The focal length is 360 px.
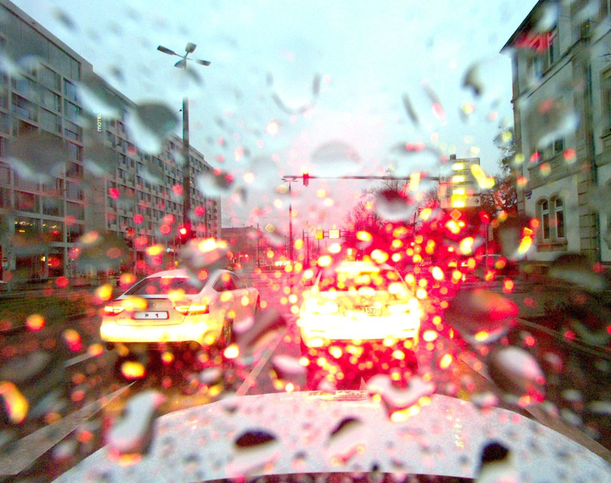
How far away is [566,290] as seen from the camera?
12.0 m

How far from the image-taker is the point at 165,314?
5314 millimetres

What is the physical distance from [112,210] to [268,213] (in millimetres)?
34328

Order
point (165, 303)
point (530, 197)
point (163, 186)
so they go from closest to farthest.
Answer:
point (165, 303), point (530, 197), point (163, 186)

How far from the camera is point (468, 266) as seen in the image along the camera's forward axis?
24.4 metres

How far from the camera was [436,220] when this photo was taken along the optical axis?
1620cm

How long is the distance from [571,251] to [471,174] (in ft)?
16.9

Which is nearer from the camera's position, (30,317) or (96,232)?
(30,317)

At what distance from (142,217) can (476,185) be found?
2761 inches

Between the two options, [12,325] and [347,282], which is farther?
[12,325]

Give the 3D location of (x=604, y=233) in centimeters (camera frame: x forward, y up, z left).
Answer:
(1209, 30, -1078)

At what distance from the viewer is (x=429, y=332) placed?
4646 mm

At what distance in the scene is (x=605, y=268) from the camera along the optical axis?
12.0 meters

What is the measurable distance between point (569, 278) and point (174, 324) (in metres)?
15.3

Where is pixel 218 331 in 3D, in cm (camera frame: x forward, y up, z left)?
(561, -139, 133)

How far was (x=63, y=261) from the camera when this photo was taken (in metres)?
55.7

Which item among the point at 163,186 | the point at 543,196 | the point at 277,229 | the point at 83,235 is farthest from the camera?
the point at 163,186

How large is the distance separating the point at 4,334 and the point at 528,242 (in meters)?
19.7

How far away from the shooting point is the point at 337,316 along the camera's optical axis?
4921 millimetres

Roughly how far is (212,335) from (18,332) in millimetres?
5681

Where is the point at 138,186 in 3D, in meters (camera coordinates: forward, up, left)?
(72.93, 10.56, 32.25)

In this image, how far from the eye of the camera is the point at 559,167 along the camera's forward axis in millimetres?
14342

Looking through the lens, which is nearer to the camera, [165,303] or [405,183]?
[165,303]
